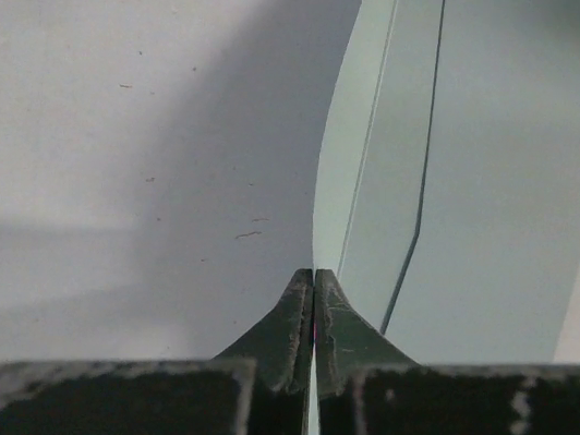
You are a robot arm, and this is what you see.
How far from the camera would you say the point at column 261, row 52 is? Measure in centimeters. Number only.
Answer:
16.0
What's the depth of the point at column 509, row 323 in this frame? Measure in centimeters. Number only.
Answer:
19.9
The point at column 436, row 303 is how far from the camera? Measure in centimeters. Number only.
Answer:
19.0
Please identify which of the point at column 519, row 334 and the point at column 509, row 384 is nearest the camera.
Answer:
point at column 509, row 384
